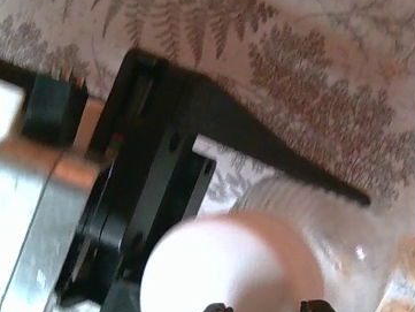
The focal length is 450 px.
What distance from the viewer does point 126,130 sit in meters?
0.165

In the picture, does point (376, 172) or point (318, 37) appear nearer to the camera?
point (376, 172)

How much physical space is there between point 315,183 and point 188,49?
0.678ft

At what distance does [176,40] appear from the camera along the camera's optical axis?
345 millimetres

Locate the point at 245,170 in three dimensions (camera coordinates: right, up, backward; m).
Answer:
(0.027, -0.011, -0.314)

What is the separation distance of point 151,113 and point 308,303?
0.099 metres

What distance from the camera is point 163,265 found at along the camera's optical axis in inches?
4.12

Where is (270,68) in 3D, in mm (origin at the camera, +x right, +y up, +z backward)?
(45, 61, -312)

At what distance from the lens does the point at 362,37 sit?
28.6 centimetres

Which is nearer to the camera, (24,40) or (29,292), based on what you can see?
(29,292)

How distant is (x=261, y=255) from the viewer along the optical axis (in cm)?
9.8

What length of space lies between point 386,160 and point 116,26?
0.233 metres

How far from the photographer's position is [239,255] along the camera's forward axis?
3.91 inches

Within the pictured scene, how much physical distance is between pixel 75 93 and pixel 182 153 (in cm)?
7.7

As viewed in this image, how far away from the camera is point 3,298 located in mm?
106

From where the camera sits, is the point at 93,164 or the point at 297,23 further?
the point at 297,23

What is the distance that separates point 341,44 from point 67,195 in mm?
237

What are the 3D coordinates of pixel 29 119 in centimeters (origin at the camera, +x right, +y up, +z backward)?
(-4.3, 0.9, -11.4)

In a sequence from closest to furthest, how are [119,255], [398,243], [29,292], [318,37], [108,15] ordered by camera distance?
[29,292] < [119,255] < [398,243] < [318,37] < [108,15]

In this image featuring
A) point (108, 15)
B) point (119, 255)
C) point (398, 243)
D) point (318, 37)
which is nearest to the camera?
point (119, 255)

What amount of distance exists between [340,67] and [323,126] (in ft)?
0.132

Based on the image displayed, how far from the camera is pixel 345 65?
290mm

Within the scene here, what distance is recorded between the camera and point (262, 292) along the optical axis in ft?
0.314
